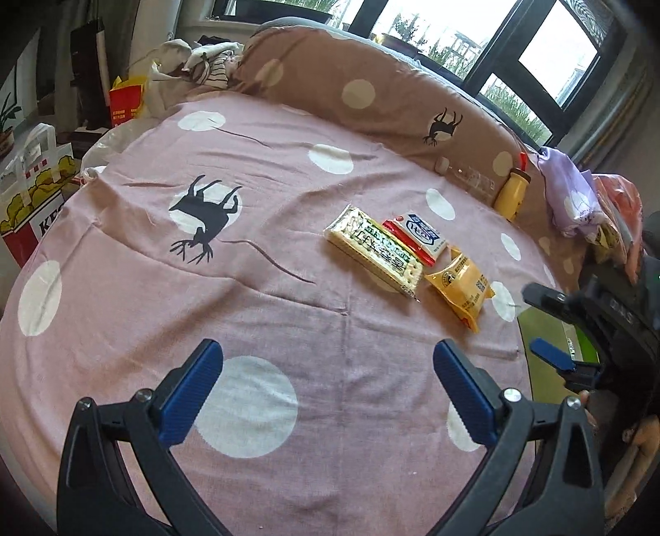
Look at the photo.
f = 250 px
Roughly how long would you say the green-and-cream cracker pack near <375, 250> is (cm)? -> around 10.7 cm
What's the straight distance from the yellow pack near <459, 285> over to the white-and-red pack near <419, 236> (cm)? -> around 7.4 cm
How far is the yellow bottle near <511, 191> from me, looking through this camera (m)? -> around 0.508 m
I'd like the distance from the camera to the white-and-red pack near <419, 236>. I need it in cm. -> around 28.1 cm
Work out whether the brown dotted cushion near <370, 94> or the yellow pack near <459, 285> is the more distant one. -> the brown dotted cushion
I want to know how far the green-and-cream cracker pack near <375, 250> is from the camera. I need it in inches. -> around 9.7 in
